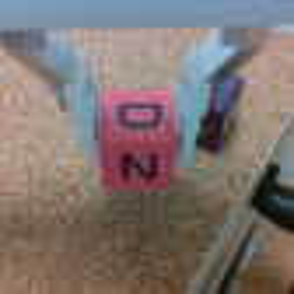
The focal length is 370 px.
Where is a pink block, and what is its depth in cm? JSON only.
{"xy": [138, 138], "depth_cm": 17.0}
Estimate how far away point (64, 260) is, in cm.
18.7
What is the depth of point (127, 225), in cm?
20.0
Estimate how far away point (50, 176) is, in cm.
22.1
